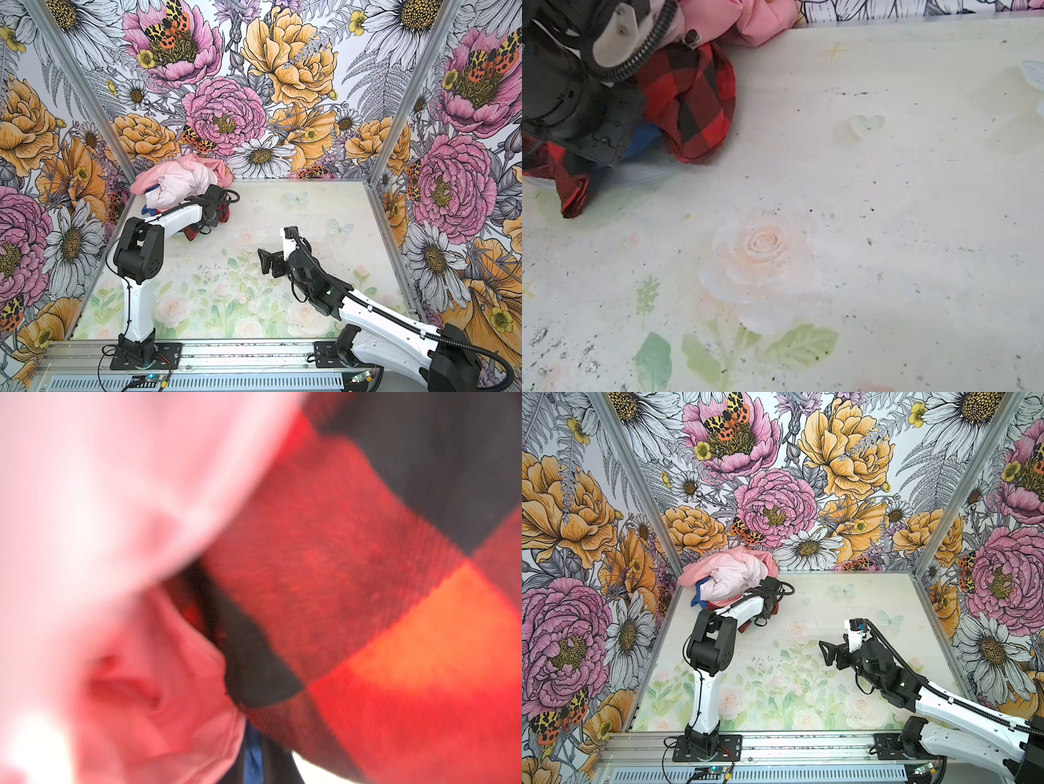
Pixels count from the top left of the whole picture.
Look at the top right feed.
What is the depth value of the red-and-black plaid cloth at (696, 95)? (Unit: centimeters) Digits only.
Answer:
38.4
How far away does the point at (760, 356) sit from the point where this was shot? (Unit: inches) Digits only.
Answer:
12.0
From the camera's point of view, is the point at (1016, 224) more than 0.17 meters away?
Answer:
Yep
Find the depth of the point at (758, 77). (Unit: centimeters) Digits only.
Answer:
51.9
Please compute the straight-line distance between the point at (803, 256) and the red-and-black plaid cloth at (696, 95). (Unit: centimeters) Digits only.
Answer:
17.1
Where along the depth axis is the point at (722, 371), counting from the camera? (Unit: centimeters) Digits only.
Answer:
30.1
